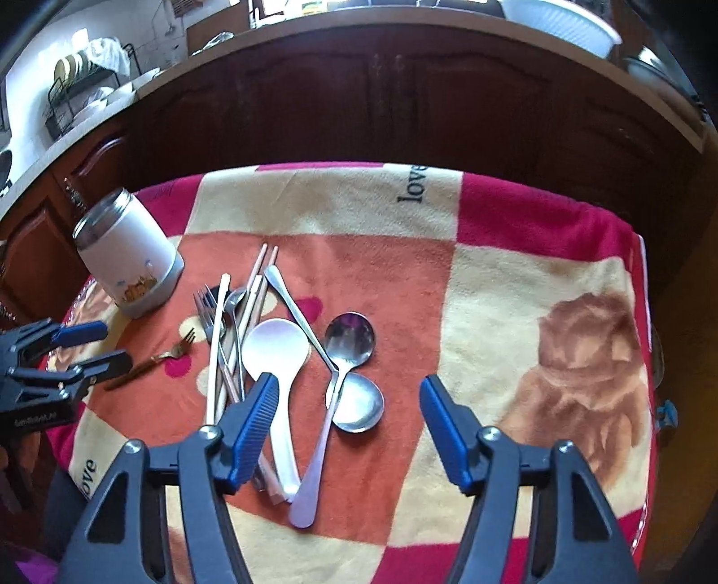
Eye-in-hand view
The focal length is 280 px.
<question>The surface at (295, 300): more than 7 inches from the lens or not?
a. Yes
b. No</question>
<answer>a. Yes</answer>
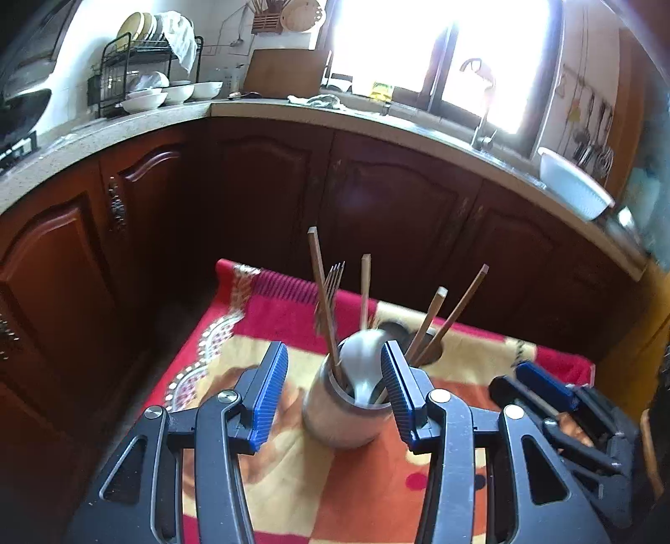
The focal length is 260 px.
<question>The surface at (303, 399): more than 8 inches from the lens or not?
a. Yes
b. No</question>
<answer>a. Yes</answer>
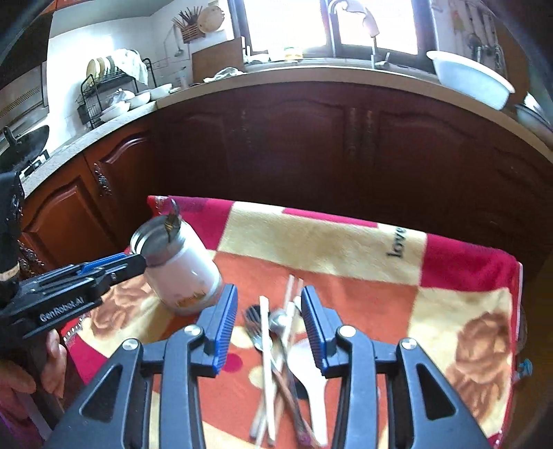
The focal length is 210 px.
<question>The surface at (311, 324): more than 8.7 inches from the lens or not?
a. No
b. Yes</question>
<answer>a. No</answer>
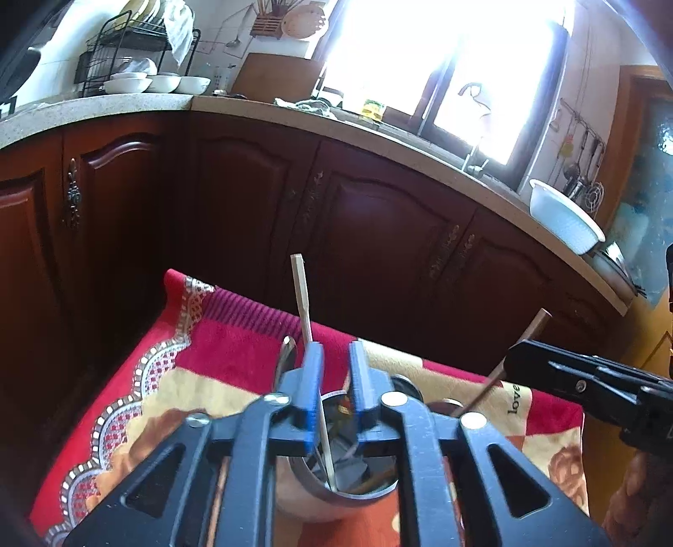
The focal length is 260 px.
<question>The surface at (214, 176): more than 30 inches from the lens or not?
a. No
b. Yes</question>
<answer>a. No</answer>
